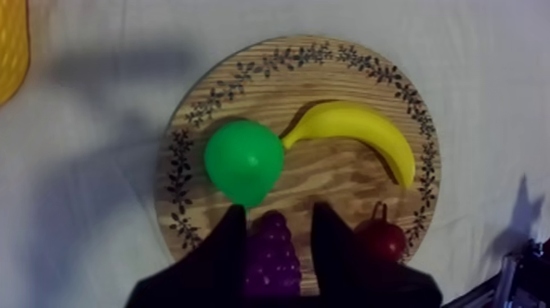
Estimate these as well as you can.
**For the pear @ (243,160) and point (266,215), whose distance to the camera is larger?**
Point (266,215)

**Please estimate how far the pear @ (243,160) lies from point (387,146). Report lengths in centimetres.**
15.0 cm

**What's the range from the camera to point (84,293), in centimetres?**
29.7 cm

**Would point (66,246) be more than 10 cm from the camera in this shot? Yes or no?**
Yes

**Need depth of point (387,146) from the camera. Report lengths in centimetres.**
31.1 cm

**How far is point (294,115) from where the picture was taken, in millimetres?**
318 mm

